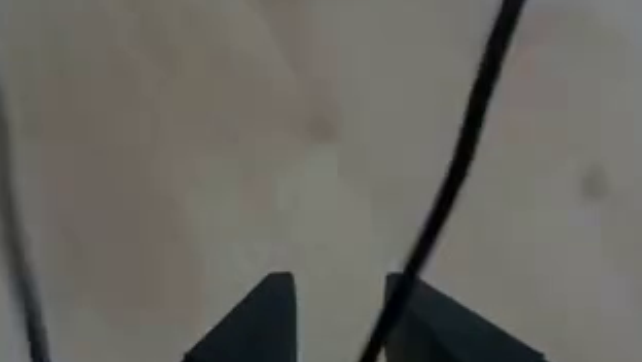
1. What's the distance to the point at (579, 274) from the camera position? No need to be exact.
Roughly 17 cm.
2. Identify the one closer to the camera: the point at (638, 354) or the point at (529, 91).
I'd say the point at (638, 354).
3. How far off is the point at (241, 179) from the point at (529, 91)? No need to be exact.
Straight line: 8 cm.
